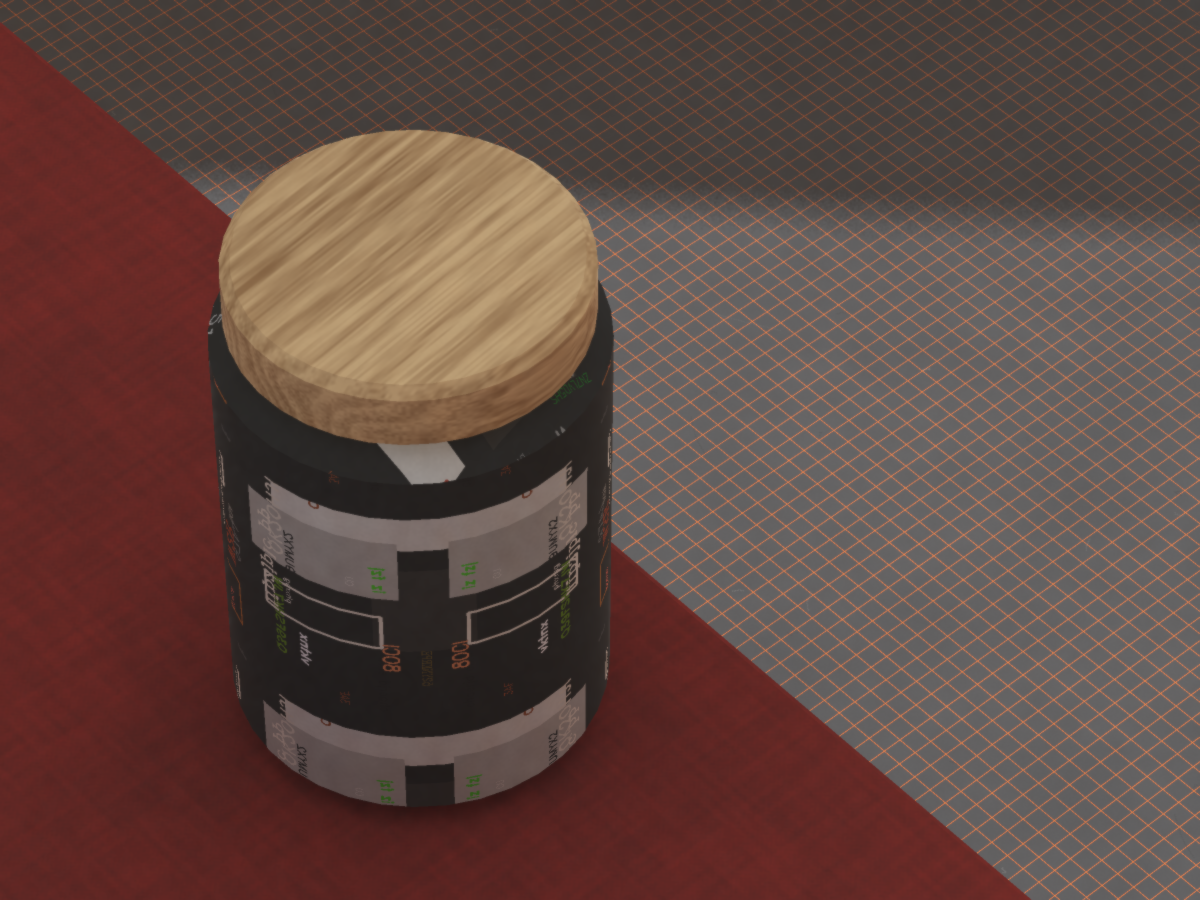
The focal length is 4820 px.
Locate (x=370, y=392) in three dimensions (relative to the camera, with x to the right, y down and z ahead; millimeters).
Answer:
(-39, -10, 819)

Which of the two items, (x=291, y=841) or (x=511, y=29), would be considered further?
(x=511, y=29)

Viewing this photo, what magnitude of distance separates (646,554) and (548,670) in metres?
1.022

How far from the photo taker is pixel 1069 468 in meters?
1.937

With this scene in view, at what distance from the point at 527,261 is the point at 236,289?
5.1cm

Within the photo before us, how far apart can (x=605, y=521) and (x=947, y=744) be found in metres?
0.976

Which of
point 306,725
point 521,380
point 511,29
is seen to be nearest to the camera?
point 521,380

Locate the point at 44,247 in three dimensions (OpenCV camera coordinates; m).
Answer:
(-0.116, -0.042, 1.003)

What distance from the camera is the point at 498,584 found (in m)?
0.856

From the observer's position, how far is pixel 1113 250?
2019mm

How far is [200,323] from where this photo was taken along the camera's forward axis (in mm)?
988

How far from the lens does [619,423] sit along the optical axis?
76.83 inches

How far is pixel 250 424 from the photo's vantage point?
0.839 m

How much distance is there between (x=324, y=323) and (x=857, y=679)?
1.050 m

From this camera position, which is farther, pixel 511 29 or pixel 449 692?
pixel 511 29

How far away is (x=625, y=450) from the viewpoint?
6.370 feet

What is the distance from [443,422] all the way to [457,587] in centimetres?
4.1

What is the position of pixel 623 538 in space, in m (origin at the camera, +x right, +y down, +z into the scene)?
(0.009, 0.035, 1.910)

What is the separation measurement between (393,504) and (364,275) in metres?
0.040

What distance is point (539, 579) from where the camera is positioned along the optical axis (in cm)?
86.2

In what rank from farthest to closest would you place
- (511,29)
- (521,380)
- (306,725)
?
(511,29) → (306,725) → (521,380)

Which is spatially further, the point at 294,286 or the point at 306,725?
the point at 306,725

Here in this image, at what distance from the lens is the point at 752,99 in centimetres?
207.9
